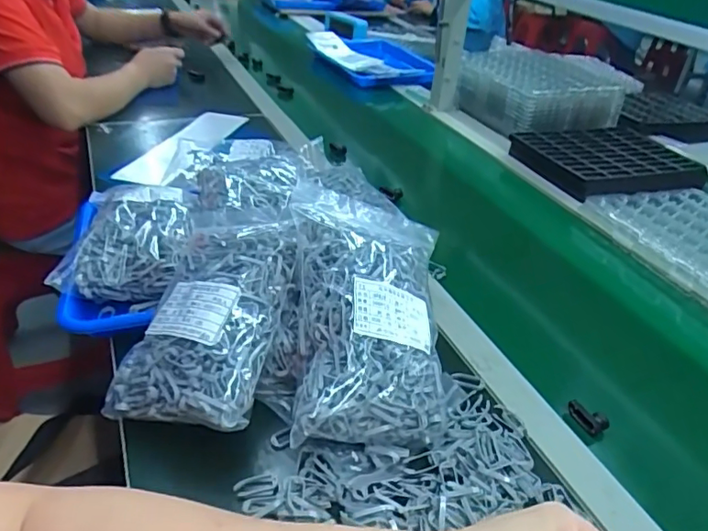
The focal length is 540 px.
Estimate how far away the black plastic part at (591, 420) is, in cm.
48.7
